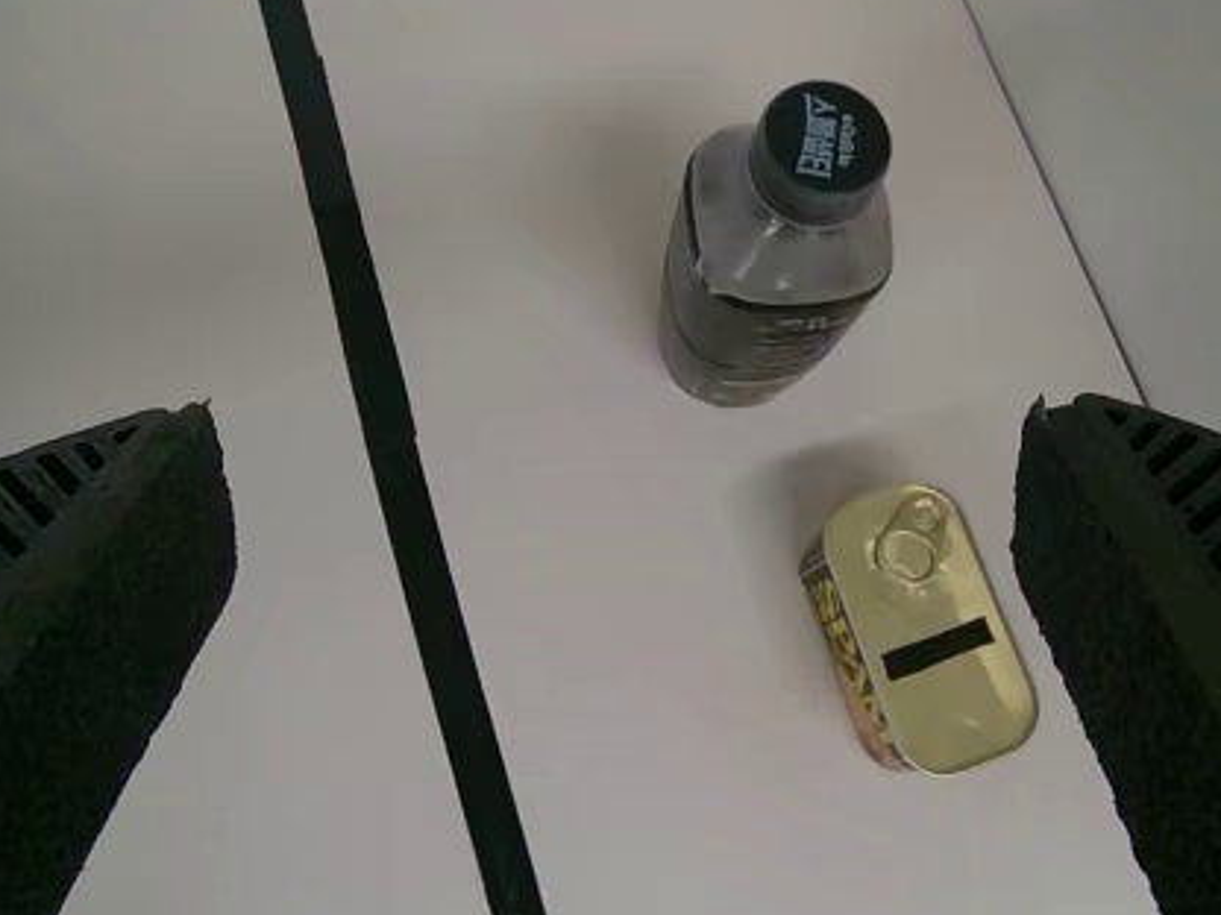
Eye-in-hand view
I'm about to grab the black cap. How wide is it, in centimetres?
approx. 3.8 cm
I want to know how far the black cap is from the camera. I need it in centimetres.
approx. 33.1 cm
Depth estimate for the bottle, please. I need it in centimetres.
approx. 35.3 cm
